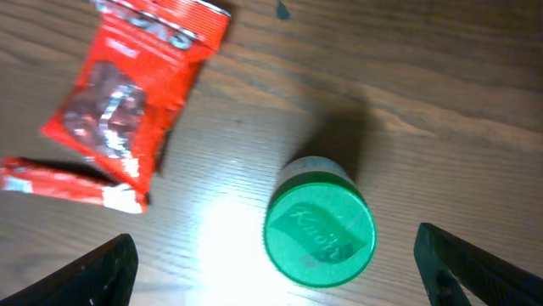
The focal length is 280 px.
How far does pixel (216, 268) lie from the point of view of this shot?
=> 26.3 centimetres
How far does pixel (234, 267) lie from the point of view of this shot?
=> 26.0 centimetres
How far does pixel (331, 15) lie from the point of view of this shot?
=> 21.7 centimetres
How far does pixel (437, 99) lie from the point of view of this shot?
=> 21.7 centimetres
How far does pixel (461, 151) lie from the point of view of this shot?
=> 22.0 centimetres
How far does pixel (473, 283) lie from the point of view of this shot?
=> 6.6 centimetres
